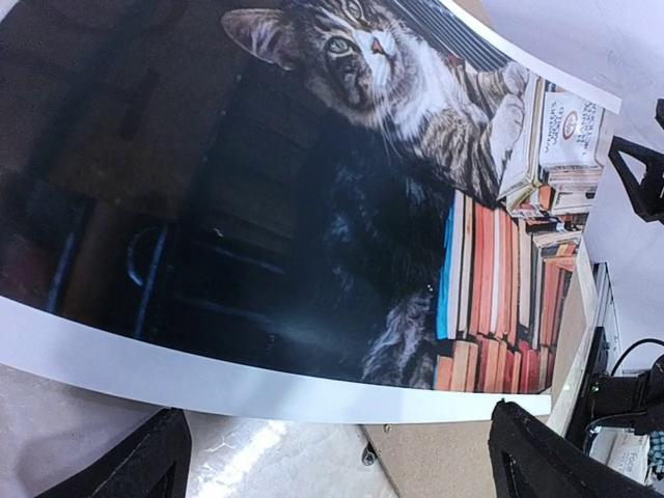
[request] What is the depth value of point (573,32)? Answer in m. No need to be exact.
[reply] ~0.28 m
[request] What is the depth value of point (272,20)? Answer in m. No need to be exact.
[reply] ~0.13 m
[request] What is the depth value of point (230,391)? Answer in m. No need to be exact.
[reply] ~0.11 m
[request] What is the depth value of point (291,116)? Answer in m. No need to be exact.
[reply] ~0.13 m
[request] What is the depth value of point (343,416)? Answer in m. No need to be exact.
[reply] ~0.13 m
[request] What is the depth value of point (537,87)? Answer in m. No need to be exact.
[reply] ~0.25 m
